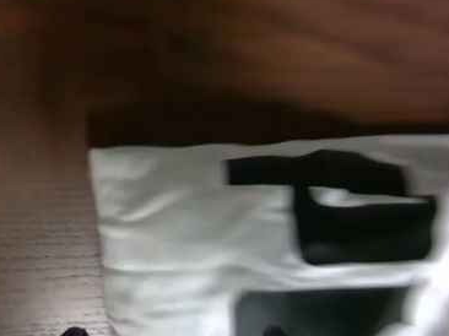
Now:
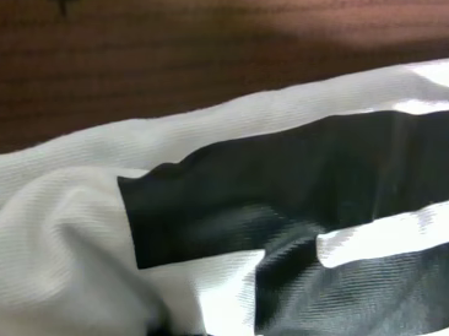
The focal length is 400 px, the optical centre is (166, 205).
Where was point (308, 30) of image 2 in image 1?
[383, 123]
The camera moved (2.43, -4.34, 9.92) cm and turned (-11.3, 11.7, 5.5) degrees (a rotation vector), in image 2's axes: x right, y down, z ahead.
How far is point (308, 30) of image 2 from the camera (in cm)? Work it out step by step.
In image 1: (383, 123)
Lens distortion: small
Corrected for the turn = (383, 123) rotated by (11.3, -11.7, -5.5) degrees = (285, 30)
Shift in x = 285 - 308 = -23 px
Pixels from centre = 285 - 166 = 119 px
Depth = (focal length × move right - pixels from centre × move ahead) / shift = (400 × 2.43 - 119 × 9.92) / (-23) = (972 - 1180.48) / (-23) = -208.48 / (-23) = 9.1 cm
